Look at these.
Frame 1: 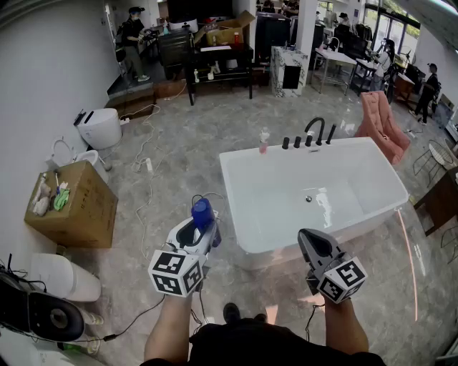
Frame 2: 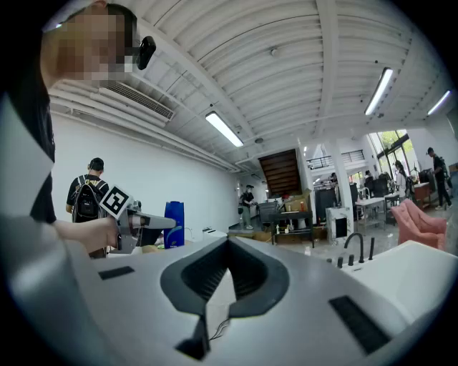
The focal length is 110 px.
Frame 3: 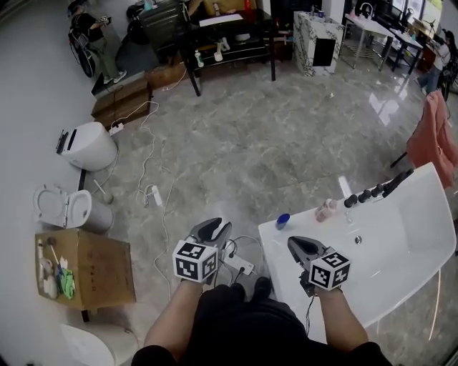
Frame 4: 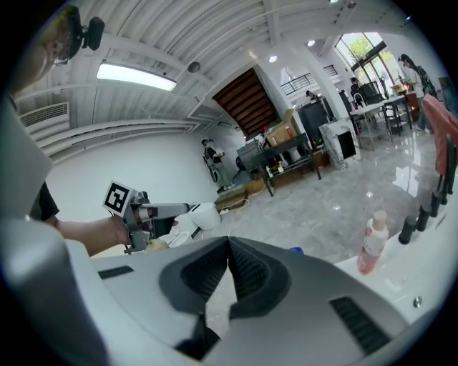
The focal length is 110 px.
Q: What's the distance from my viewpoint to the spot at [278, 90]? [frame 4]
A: The depth is 1.74m.
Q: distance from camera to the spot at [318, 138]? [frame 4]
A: 1.83m or so.
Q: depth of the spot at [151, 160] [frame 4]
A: The depth is 1.96m.
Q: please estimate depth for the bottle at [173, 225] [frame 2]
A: It's 0.24m away.
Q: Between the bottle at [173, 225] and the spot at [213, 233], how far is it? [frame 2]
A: 2.64m or so.
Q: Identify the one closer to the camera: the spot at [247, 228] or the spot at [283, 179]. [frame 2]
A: The spot at [247, 228], by the look of it.
